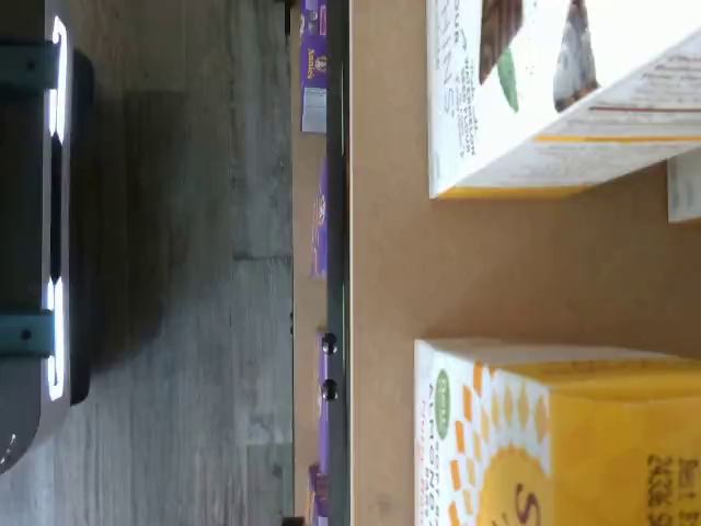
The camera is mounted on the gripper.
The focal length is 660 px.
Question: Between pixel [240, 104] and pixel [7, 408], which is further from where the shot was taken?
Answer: Pixel [240, 104].

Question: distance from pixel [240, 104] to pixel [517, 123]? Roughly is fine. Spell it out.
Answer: Eighty-eight centimetres.

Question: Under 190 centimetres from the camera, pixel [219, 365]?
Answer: Yes.

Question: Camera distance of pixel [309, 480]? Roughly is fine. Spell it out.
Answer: Eighty-seven centimetres.

